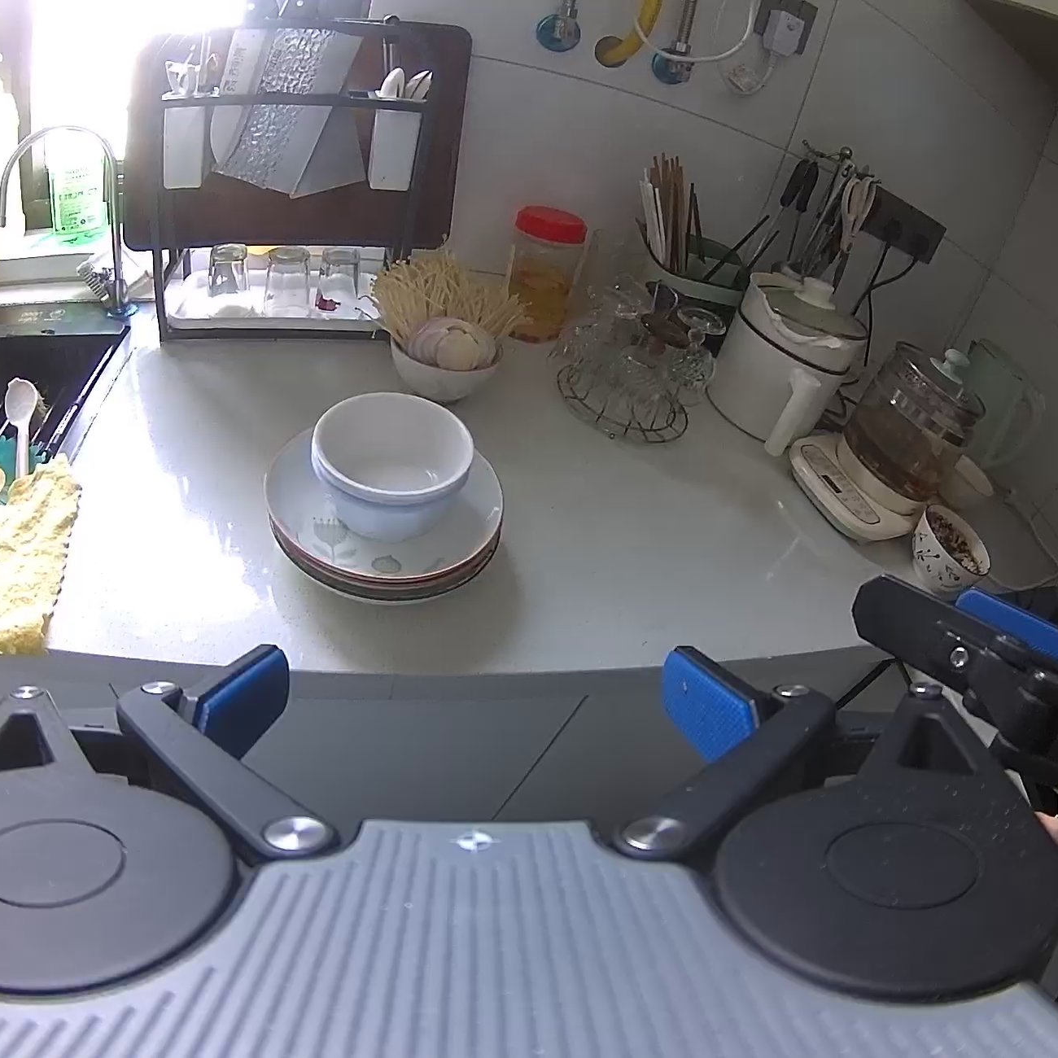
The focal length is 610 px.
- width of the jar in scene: 3.6 inches
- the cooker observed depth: 26.2 inches
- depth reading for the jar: 29.5 inches
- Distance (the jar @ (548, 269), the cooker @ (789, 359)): 12.9 inches
